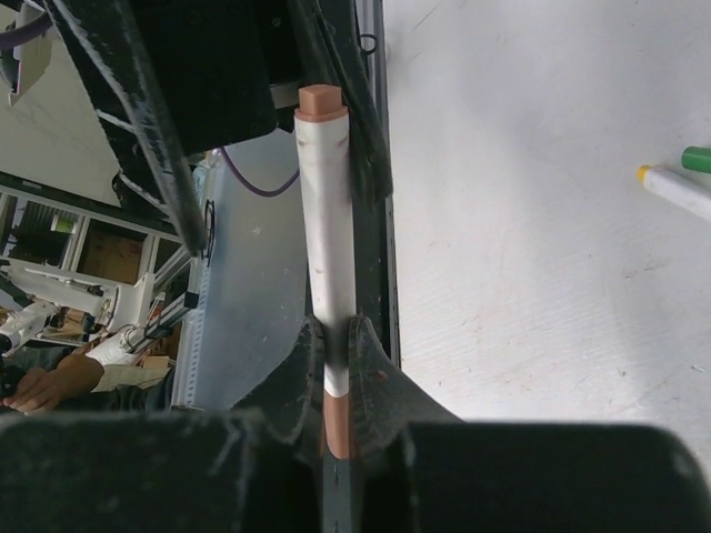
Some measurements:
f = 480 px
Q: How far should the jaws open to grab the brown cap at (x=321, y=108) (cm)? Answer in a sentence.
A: The span of the brown cap at (x=321, y=108) from edge to edge is 1.0cm.
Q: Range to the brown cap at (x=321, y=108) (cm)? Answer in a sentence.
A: The camera's distance to the brown cap at (x=321, y=108) comes out to 11.3cm.
